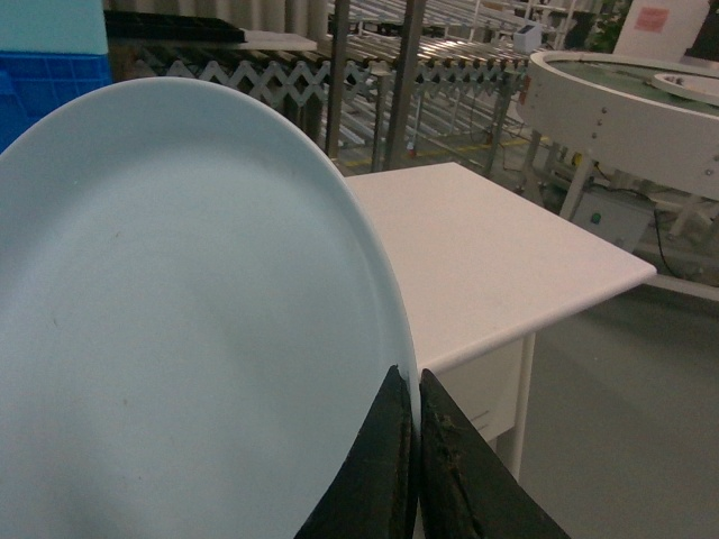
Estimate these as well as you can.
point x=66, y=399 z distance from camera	14 cm
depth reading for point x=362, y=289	10 cm
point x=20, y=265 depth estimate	15 cm
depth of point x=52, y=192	15 cm
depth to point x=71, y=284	15 cm
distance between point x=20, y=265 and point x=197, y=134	8 cm
